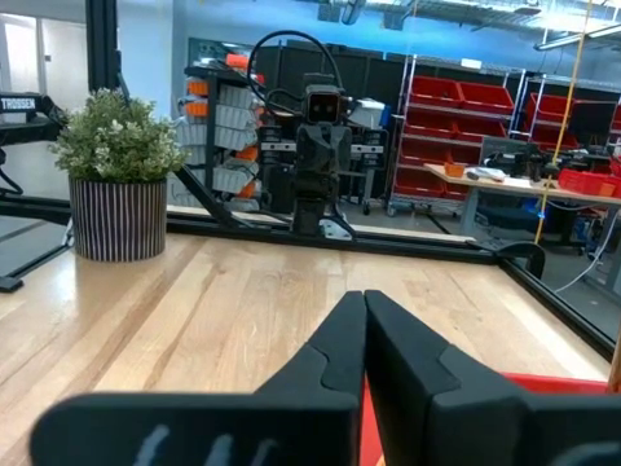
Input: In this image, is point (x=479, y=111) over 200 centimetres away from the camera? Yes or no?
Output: yes
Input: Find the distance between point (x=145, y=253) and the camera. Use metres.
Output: 0.616 metres or so.
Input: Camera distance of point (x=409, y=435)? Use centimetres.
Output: I'd estimate 6.6 centimetres.
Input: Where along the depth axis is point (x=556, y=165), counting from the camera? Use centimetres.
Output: Close to 260.1 centimetres.
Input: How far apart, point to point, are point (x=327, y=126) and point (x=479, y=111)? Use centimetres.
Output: It's about 413.5 centimetres.
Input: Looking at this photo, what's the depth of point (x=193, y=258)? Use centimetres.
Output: Maybe 64.3 centimetres.
